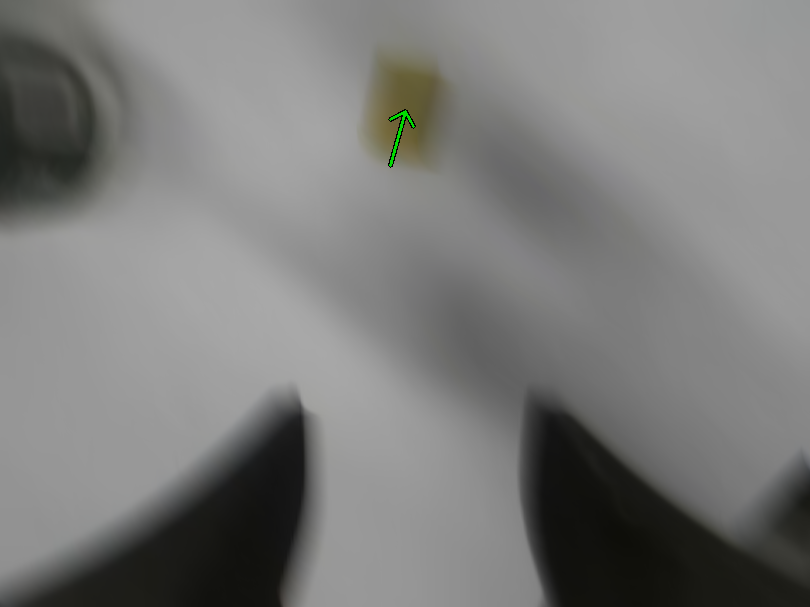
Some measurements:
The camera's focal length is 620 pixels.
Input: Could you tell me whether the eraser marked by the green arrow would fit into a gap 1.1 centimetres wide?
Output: No
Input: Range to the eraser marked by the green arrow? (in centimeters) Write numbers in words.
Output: Twenty-two centimetres
